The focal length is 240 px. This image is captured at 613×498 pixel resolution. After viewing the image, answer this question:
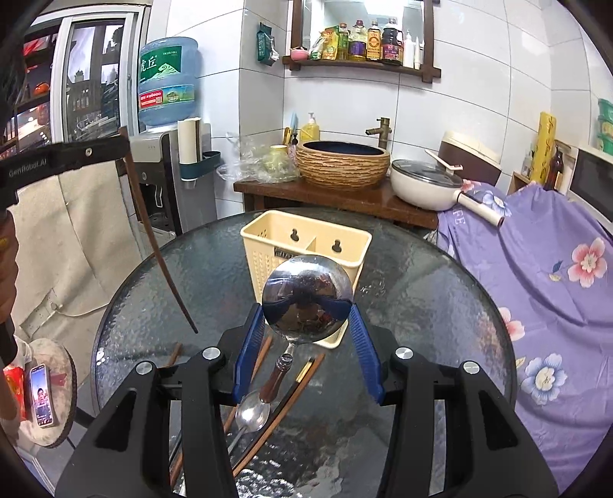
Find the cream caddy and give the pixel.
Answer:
(307,245)

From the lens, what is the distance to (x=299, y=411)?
233mm

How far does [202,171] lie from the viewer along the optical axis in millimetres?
815

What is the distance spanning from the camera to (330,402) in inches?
9.63

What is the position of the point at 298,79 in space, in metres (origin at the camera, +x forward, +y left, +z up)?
(1.019, 0.041, 0.881)

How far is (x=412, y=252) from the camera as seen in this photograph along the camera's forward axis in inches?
21.12

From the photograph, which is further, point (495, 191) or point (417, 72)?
point (417, 72)

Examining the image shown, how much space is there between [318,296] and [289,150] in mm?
1099

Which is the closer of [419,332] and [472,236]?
[419,332]

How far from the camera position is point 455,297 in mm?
401

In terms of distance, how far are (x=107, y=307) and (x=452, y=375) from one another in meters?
0.52

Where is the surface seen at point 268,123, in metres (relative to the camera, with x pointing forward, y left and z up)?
(1.050, 0.187, 0.613)

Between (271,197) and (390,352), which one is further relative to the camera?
(271,197)

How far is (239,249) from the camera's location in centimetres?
52.0

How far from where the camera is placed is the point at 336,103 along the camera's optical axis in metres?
1.03

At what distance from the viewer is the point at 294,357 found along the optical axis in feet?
0.99

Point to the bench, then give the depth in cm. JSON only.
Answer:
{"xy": [274, 186], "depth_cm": 88.2}

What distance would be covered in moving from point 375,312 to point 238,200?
2.798 ft

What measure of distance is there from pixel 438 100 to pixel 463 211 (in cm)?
61.1
